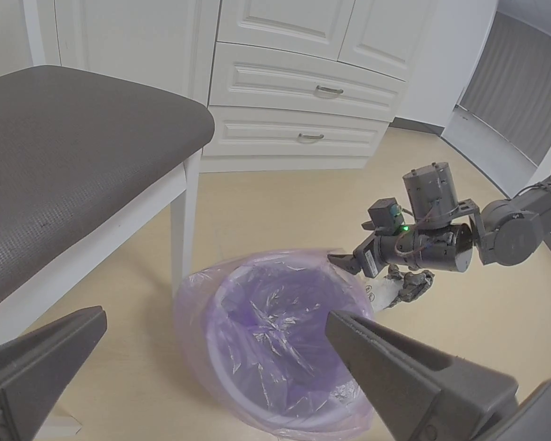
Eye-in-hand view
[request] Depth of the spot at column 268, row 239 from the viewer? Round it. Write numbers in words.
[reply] Seventy-one centimetres.
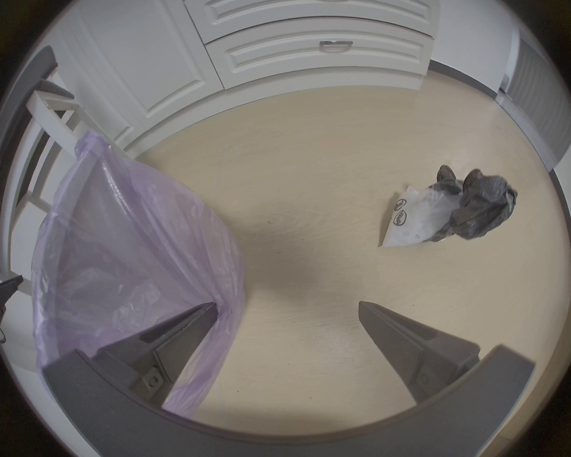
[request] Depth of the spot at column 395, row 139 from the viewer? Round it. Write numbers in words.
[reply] Twenty-nine centimetres.
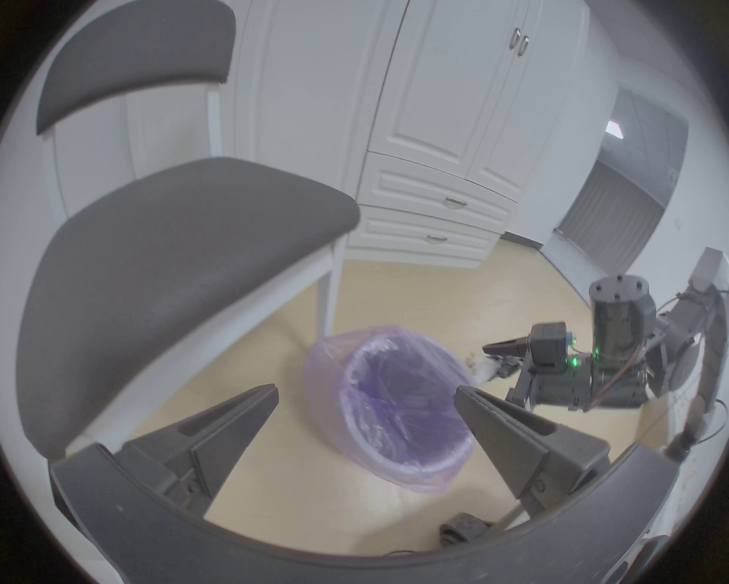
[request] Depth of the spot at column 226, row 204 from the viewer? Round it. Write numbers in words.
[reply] Fifteen centimetres.
